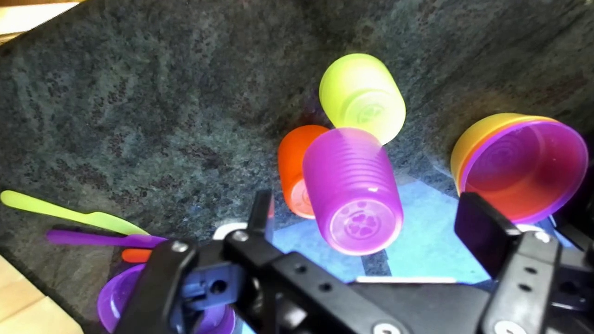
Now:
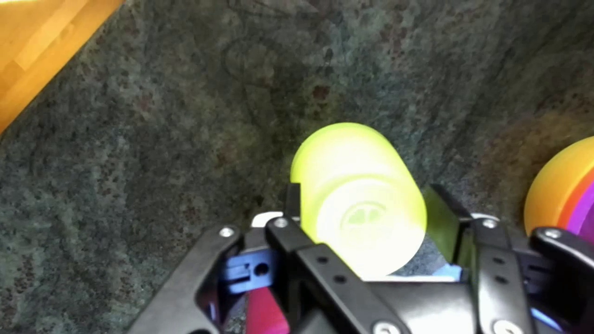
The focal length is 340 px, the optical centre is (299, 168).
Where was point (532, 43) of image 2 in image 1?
[502, 44]
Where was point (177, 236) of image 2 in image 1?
[237, 97]
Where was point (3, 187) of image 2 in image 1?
[122, 22]
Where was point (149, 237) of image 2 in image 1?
[218, 91]
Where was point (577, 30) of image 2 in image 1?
[528, 46]
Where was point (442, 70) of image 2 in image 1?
[445, 43]
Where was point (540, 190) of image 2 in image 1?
[468, 135]
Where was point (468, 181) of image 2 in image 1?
[431, 118]
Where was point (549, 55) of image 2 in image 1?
[507, 56]
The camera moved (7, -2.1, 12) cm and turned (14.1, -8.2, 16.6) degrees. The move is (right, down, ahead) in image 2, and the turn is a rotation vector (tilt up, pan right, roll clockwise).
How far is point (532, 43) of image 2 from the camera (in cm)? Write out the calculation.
In image 1: (502, 44)
Lens distortion: small
Without the rotation = (502, 44) rotated by (-14.1, 8.2, -16.6) degrees = (520, 66)
Shift in y = 66 - 43 = 23 px
Pixels from centre = 66 - 168 = -102 px
Depth = (focal length × move down - pixels from centre × move ahead) / shift = (340 × (-2.1) - (-102) × 12) / 23 = (-714 - (-1224)) / 23 = 510 / 23 = 22.2 cm
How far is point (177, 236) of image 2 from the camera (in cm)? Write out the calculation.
In image 1: (237, 97)
Lens distortion: small
Without the rotation = (237, 97) rotated by (-14.1, 8.2, -16.6) degrees = (281, 194)
Shift in x = 281 - 177 = 104 px
Pixels from centre = 281 - 299 = -18 px
Depth = (focal length × move right - pixels from centre × move ahead) / shift = (340 × 7 - (-18) × 12) / 104 = (2380 - (-216)) / 104 = 2596 / 104 = 25.0 cm
